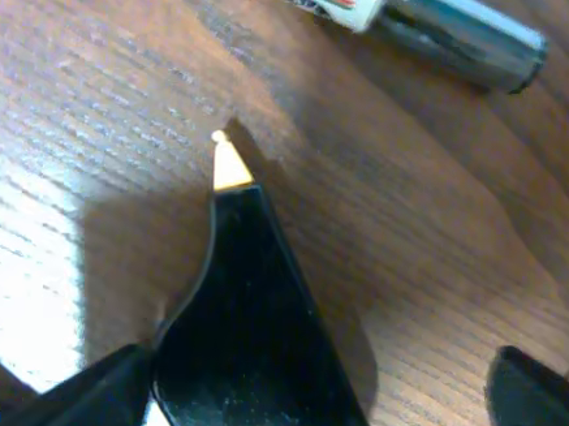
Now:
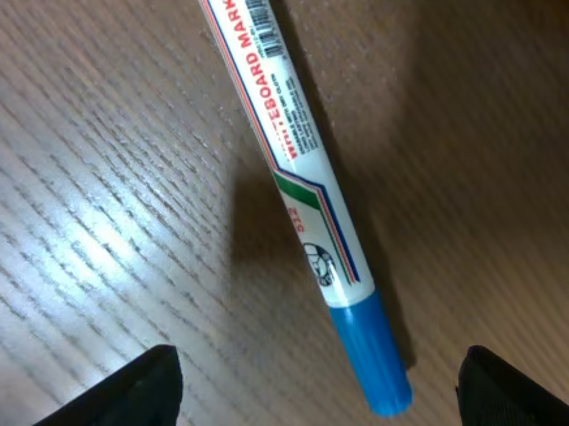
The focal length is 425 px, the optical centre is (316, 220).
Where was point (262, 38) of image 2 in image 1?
out of view
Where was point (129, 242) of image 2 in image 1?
out of view
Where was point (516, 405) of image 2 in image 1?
on the gripper
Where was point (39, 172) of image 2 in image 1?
out of view
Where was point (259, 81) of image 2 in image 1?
out of view
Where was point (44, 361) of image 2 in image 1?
out of view
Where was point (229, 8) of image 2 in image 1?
out of view
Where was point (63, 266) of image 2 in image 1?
out of view
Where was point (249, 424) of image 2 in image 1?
out of view
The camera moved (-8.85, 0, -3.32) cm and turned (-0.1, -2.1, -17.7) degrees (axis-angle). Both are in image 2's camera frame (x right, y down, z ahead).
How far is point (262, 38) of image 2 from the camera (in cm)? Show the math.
Match in image 1: out of view, so can't triangulate
Depth by eye ≈ 9.8 cm
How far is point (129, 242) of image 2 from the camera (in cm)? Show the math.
Match in image 1: out of view, so can't triangulate
Depth by eye ≈ 12.1 cm
